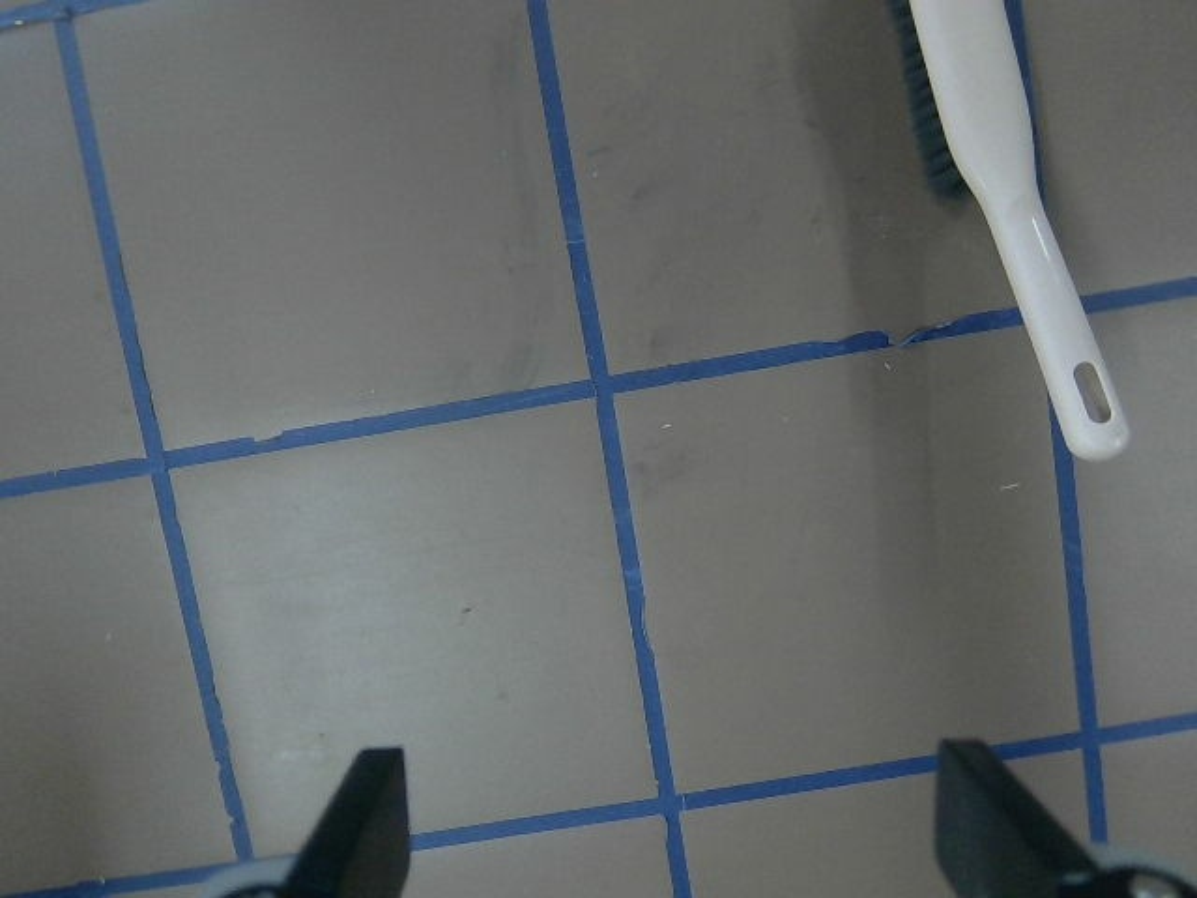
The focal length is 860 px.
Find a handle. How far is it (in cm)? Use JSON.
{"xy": [1081, 393], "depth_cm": 37.6}
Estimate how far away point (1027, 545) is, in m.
0.471
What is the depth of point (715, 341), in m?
0.460
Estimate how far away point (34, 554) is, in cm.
47.9
